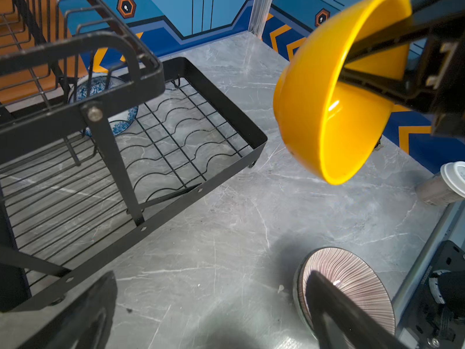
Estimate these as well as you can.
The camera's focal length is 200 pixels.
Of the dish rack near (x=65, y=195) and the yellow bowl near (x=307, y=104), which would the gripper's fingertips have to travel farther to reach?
dish rack
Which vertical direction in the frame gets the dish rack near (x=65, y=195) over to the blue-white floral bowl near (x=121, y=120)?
up
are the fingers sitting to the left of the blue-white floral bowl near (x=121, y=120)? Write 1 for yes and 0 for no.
0
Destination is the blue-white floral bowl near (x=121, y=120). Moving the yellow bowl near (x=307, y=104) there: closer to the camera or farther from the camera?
farther
